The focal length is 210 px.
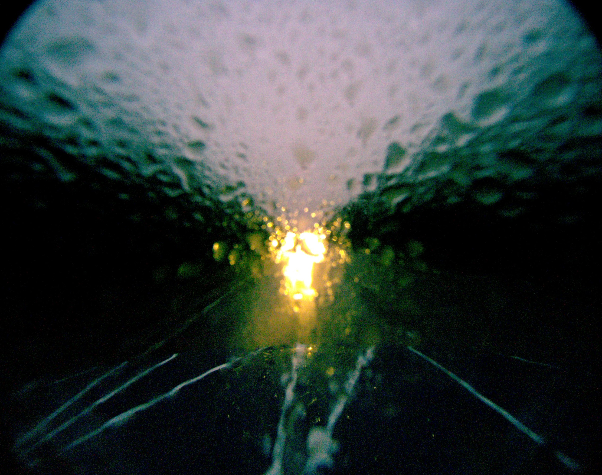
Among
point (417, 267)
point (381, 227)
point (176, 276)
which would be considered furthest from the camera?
point (381, 227)

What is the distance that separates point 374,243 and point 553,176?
725 inches

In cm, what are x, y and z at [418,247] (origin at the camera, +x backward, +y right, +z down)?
(-1704, 941, 62)

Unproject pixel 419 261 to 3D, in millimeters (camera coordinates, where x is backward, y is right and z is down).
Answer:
(-12366, 6854, 1291)

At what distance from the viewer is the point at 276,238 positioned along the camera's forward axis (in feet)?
188

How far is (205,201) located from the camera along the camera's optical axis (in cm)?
2529

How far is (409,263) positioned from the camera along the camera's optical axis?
1157cm

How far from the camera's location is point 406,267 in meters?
10.4

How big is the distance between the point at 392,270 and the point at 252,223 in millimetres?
24159

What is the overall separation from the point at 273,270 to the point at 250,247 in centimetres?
1945

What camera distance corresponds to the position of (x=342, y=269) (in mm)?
10669

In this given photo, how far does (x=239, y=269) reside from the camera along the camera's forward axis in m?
11.4

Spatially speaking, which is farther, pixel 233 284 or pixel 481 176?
pixel 481 176

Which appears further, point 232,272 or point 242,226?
point 242,226

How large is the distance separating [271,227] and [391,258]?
52.8 metres

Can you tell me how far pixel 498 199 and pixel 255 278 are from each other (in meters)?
14.9

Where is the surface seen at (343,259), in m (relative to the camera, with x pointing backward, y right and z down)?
(-14.74, 2.85, 1.39)

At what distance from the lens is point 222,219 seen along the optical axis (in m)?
28.6

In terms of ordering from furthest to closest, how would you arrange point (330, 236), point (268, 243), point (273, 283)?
1. point (330, 236)
2. point (268, 243)
3. point (273, 283)

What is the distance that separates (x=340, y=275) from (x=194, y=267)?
10.2m

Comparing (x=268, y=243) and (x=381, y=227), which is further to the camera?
(x=268, y=243)

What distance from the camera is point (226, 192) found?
5267 cm

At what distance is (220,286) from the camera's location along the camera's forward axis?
759cm
